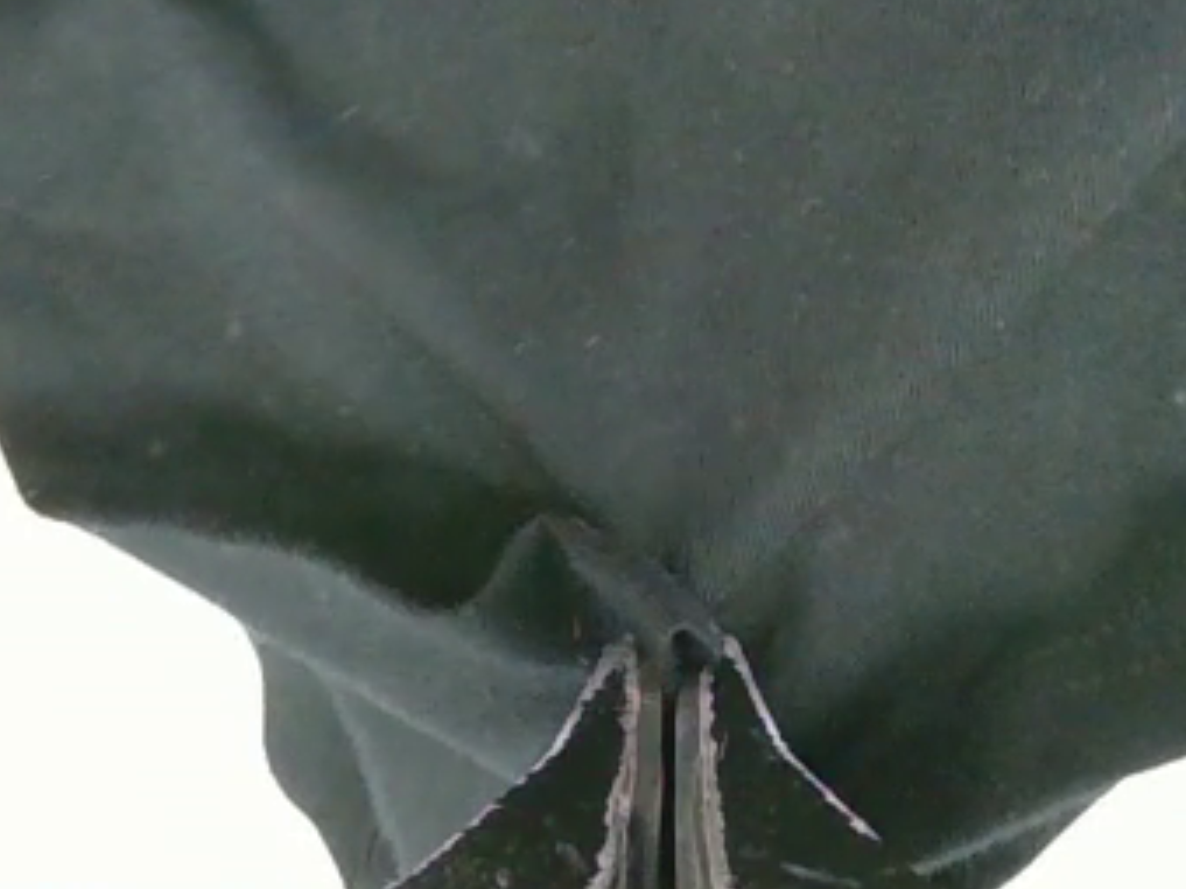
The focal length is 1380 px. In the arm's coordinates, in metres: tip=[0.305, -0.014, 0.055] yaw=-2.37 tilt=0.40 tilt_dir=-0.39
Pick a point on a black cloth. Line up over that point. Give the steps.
Black cloth: pixel (1075, 190)
Spot straight below the gripper: (696, 584)
Gap right in the image ≈ 0.038 m
Gap up in the image ≈ 0.046 m
Image right, in the arm's axes = (cos(yaw), sin(yaw)) = (cos(-2.37), sin(-2.37)) = (-0.717, -0.697)
Image up, in the arm's axes = (-sin(yaw), cos(yaw)) = (0.697, -0.717)
Move = gap right * image right + gap up * image up = 0.038 * (-0.717, -0.697) + 0.046 * (0.697, -0.717) = (0.005, -0.059) m
Target = tip + move = (0.305, -0.014) + (0.005, -0.059) = (0.310, -0.073) m
Distance to move = sqrt(0.005^2 + (-0.059)^2) = 0.059 m
Lined up to begin with (within 0.02 m)? 0.059 >= 0.02, so no
